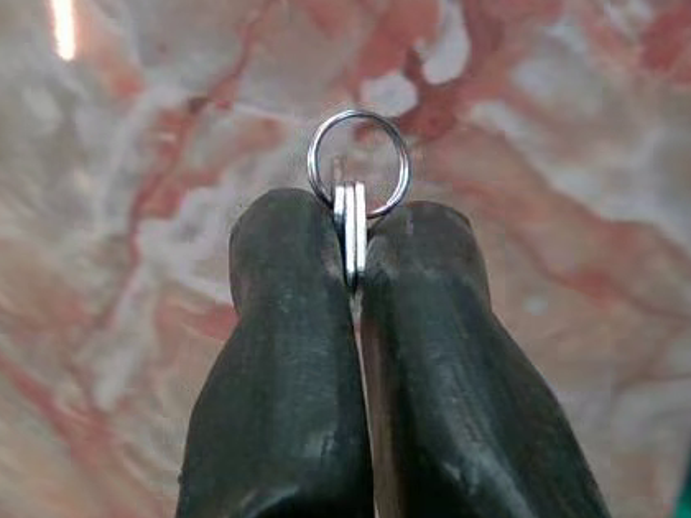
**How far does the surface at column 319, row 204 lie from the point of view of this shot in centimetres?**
9.6 cm.

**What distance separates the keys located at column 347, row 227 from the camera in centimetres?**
9.7 cm.

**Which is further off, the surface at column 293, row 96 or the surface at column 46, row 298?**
The surface at column 46, row 298.

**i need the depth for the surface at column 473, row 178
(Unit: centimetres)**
33.1 cm.

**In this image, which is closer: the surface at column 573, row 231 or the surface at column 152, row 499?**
The surface at column 573, row 231.

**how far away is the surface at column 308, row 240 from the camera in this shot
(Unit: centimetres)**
8.6 cm.

